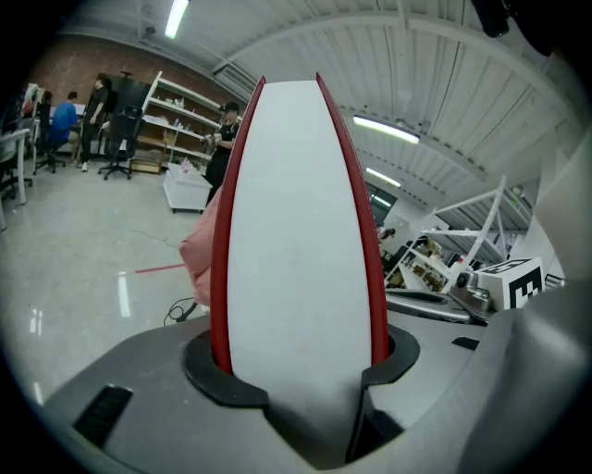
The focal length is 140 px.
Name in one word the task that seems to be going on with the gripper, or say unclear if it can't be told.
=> Unclear
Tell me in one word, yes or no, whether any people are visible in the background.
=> Yes
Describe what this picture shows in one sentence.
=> A fisheye view of a workshop-like room with a glossy floor, shelves and several people, with a tall white panel with red edges rising from a grey device in the foreground.
I need the actual distance from the spot at (296, 250) to the surface at (324, 234), not the on-screen one. Measure in inches.
=> 0.6
